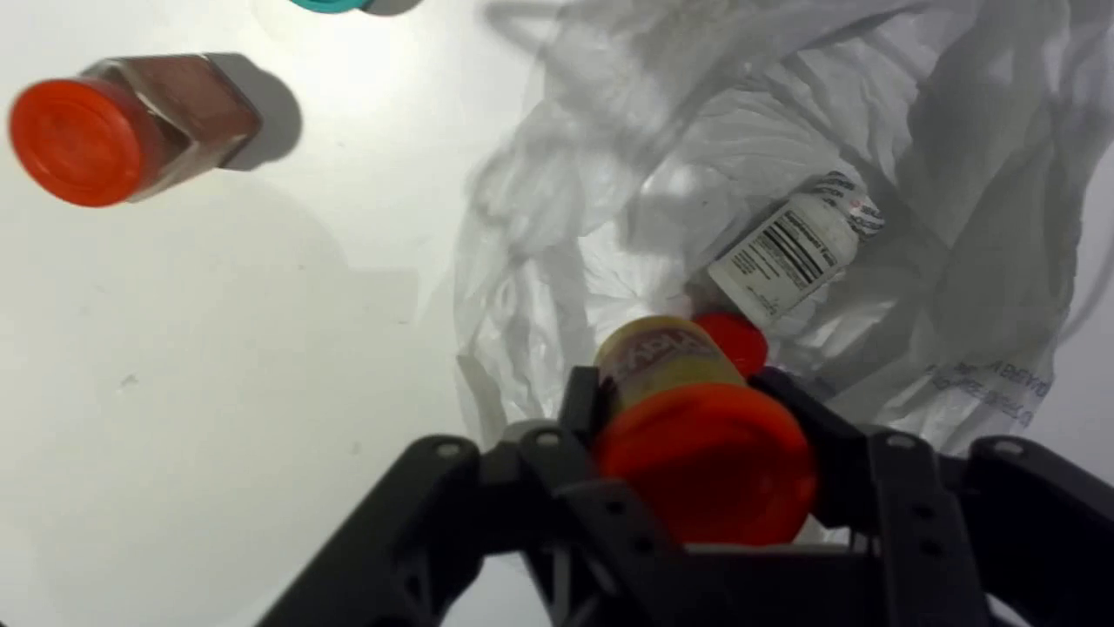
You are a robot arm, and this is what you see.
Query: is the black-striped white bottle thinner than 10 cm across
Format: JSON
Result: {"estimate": true}
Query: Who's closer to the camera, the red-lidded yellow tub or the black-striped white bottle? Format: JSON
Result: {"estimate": "red-lidded yellow tub"}
